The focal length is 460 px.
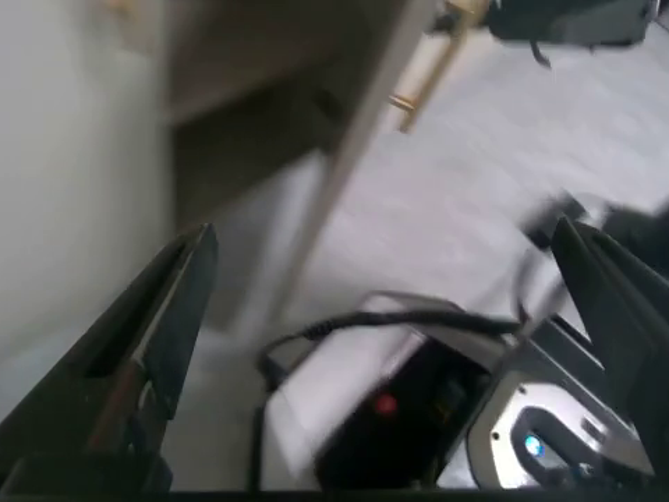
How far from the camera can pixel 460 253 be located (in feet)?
3.521

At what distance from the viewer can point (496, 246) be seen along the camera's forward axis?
1.117m

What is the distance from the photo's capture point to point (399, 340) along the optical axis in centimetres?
65.5

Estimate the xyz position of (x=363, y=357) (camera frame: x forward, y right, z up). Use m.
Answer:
(0.630, 0.040, -0.148)

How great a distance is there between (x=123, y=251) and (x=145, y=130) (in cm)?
21.2

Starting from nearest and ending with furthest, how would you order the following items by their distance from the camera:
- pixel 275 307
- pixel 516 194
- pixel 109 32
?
pixel 109 32 → pixel 275 307 → pixel 516 194

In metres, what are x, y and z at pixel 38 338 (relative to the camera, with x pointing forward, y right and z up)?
(0.617, -0.395, -0.117)

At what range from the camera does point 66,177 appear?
1.431 ft

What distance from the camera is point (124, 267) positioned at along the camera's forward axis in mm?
653

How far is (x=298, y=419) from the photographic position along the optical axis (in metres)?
0.570

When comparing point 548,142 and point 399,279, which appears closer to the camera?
point 399,279

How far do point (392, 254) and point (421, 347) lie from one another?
38.3cm

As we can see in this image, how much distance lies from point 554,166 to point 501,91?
0.293m

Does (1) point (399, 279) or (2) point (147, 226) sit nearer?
(2) point (147, 226)

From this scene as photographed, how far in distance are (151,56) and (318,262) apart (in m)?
0.603

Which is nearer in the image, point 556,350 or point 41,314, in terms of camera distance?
point 556,350

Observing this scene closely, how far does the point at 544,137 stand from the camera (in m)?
1.373

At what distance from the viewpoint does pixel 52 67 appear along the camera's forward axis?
1.100 ft

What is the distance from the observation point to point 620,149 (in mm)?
1479

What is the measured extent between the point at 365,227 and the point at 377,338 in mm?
420

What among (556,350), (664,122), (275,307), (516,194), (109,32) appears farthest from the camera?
(664,122)

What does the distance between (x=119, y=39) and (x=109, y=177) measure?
165 mm

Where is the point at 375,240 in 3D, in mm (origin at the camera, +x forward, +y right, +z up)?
(1021, 93, 23)
